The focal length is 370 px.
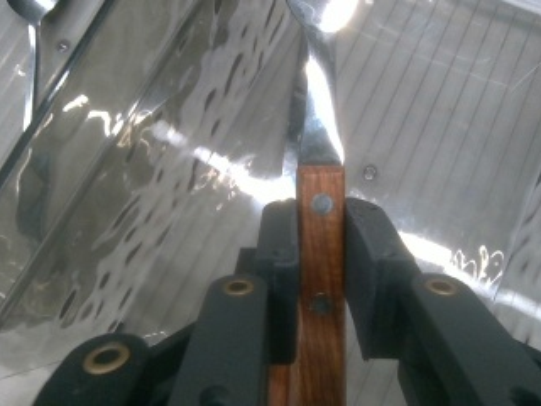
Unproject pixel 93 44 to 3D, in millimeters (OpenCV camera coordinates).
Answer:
(-57, -51, 120)

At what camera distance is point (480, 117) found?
184 millimetres

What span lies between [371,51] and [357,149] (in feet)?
0.189

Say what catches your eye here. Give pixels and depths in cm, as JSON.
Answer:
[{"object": "wooden-handled knife", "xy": [318, 254], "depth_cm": 8.4}]

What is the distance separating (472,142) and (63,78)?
0.179 m

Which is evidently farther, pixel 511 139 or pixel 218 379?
pixel 511 139

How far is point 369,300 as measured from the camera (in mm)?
70

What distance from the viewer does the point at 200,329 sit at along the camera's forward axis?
5.5 cm

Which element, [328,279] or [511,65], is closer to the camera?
[328,279]

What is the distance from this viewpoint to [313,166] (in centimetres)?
8.1

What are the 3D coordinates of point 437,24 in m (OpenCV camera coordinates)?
(0.092, -0.099, 0.198)

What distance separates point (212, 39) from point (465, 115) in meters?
0.132

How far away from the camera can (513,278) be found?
157mm

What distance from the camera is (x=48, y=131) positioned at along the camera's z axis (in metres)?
0.117

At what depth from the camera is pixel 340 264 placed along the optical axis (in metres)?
0.085

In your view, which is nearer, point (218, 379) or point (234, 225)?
point (218, 379)

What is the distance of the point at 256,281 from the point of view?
66mm

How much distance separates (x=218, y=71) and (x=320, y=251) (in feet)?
0.325
